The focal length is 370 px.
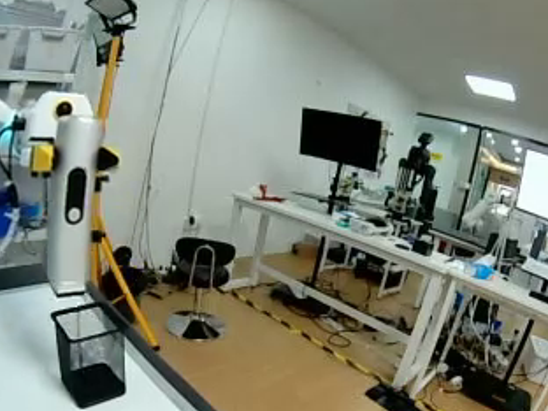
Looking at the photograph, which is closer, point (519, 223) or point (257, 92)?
point (519, 223)

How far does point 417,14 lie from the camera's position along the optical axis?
9.789 feet

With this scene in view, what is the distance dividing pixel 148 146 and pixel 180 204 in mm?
571

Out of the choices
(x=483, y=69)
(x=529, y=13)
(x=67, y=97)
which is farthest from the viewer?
(x=483, y=69)

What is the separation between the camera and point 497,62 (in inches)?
128.47

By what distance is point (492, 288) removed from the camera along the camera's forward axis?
146.5 centimetres

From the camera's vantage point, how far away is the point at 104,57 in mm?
2015

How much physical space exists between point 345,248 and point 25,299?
3709 mm

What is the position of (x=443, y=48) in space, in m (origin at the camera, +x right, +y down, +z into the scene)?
(1.777, -1.816, 3.506)

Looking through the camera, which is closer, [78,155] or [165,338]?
[78,155]

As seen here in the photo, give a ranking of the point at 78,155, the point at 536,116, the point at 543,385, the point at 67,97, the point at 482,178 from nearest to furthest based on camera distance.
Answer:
the point at 78,155 < the point at 67,97 < the point at 543,385 < the point at 536,116 < the point at 482,178

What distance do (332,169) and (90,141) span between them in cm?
417.7

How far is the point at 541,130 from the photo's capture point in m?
4.448

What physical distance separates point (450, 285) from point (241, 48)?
253.3cm

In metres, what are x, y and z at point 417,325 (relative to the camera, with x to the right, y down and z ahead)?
(0.750, 0.604, 1.752)

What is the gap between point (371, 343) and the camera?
7.544 ft

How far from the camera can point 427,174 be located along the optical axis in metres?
3.720

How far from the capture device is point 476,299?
7.945 feet

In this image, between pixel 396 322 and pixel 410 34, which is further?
pixel 410 34

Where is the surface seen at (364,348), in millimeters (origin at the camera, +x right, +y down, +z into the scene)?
(586, 907, 2201)

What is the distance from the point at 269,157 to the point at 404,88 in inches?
117.76

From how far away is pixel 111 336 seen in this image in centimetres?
37.0

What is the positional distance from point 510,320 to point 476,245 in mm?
761
